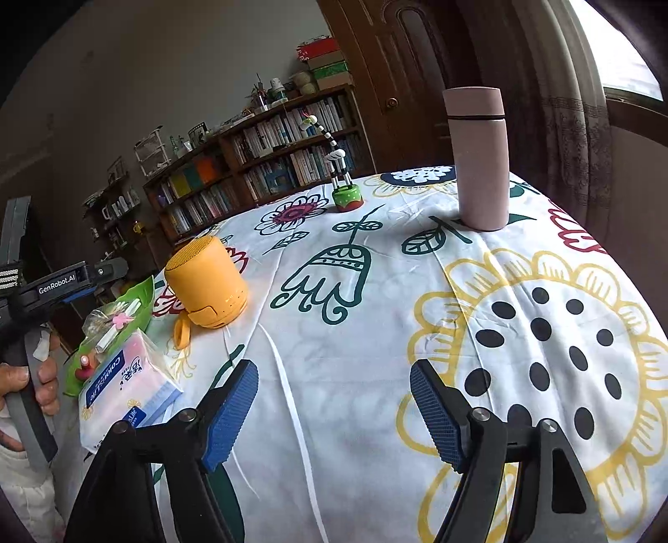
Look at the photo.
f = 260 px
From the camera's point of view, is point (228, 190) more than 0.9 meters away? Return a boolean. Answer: True
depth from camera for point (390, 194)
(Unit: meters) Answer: ~0.392 meters.
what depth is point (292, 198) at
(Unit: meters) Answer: ~0.527 meters.
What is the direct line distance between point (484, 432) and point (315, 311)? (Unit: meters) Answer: ~0.180 meters.
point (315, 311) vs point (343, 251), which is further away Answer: Point (343, 251).
